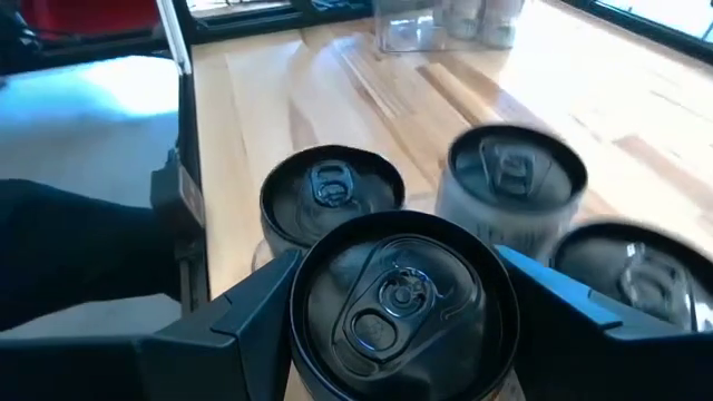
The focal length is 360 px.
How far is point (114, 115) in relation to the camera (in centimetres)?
203.2

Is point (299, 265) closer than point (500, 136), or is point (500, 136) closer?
point (299, 265)

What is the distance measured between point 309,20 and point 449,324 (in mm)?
691

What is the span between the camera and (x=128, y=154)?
1791 millimetres

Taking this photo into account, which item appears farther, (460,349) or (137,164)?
(137,164)

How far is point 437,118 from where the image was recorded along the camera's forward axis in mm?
451

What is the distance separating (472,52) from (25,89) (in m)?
2.867

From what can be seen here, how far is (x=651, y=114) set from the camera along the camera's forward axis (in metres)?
0.448

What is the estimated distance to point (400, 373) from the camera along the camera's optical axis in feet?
0.255

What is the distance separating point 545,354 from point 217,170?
1.232ft

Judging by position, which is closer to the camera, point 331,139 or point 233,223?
point 233,223

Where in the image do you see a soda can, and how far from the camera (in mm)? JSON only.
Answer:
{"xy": [403, 300], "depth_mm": 87}

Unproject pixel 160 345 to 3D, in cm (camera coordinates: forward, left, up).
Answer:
(4.4, 2.5, -1.8)

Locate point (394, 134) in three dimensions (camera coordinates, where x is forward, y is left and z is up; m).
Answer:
(0.430, -0.037, 0.079)

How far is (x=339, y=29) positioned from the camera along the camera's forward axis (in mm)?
654

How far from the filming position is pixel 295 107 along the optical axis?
476 millimetres

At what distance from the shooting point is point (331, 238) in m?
0.096

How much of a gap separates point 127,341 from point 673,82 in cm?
67.3
